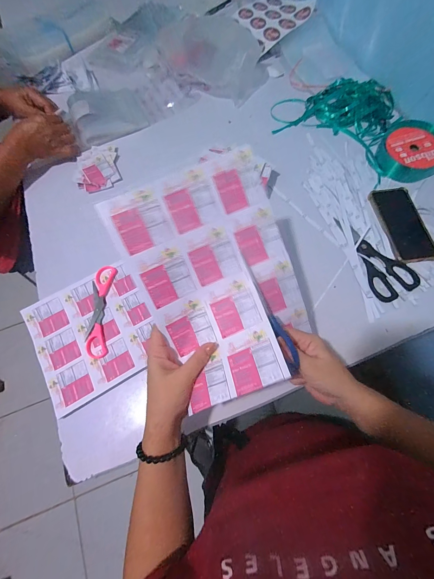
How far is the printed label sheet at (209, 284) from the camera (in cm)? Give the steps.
Opposite edges: (173, 173), (272, 384)
True size across the line of sight: about 28.3 cm
Size in pixels = sqrt((272 - 173)^2 + (384 - 173)^2) = 233 px
Focal length: about 260 px
Distance from the camera = focal length * true size / size in pixels = 260 * 28.3 / 233 = 31.6 cm
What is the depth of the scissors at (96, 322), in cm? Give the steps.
Opposite edges: (106, 266), (95, 360)
True size across the line of sight: about 17.1 cm
Size in pixels = sqrt((106 - 95)^2 + (360 - 266)^2) = 95 px
Distance from the camera = focal length * true size / size in pixels = 260 * 17.1 / 95 = 46.8 cm
